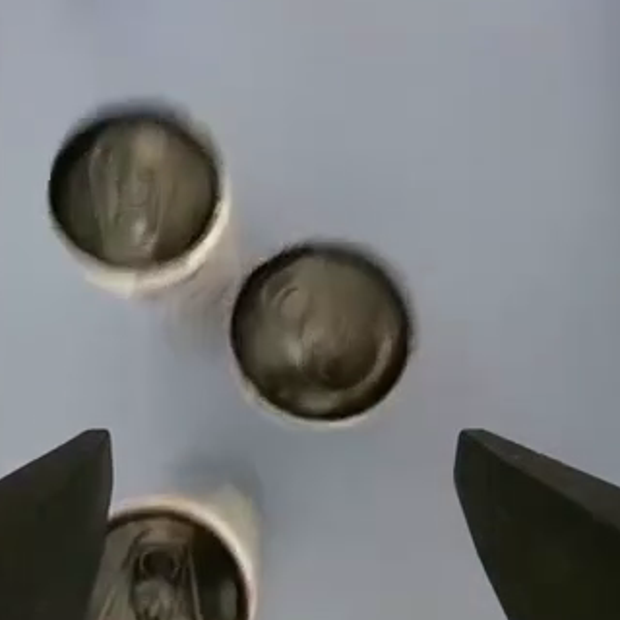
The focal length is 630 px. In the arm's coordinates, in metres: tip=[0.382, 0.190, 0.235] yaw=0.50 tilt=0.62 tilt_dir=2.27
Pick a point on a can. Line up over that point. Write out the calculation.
Can: at (136, 177)
Spot straight below the gripper: (308, 492)
Gap right in the picture ≈ -0.046 m
Gap up in the picture ≈ 0.090 m
Picture right, in the arm's axes = (cos(yaw), sin(yaw)) = (cos(0.50), sin(0.50)) = (0.878, 0.479)
Picture up, in the arm's axes = (-sin(yaw), cos(yaw)) = (-0.479, 0.878)
Move = gap right × picture right + gap up × picture up = -0.046 × (0.878, 0.479) + 0.090 × (-0.479, 0.878) = (-0.083, 0.057) m
Target = tip + move = (0.382, 0.190) + (-0.083, 0.057) = (0.299, 0.247) m
Distance to move = √((-0.083)² + 0.057²) = 0.101 m
Lined up before moving (within 0.02 m)? 0.101 ≥ 0.02, so no
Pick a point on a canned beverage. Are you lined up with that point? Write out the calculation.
Canned beverage: at (322, 312)
Spot straight below the gripper: (308, 492)
Gap right in the picture ≈ 0.008 m
Gap up in the picture ≈ 0.047 m
Picture right, in the arm's axes = (cos(yaw), sin(yaw)) = (cos(0.50), sin(0.50)) = (0.878, 0.479)
Picture up, in the arm's axes = (-sin(yaw), cos(yaw)) = (-0.479, 0.878)
Move = gap right × picture right + gap up × picture up = 0.008 × (0.878, 0.479) + 0.047 × (-0.479, 0.878) = (-0.015, 0.045) m
Target = tip + move = (0.382, 0.190) + (-0.015, 0.045) = (0.367, 0.235) m
Distance to move = √((-0.015)² + 0.045²) = 0.047 m
Lined up (within 0.02 m)? 0.047 ≥ 0.02, so no
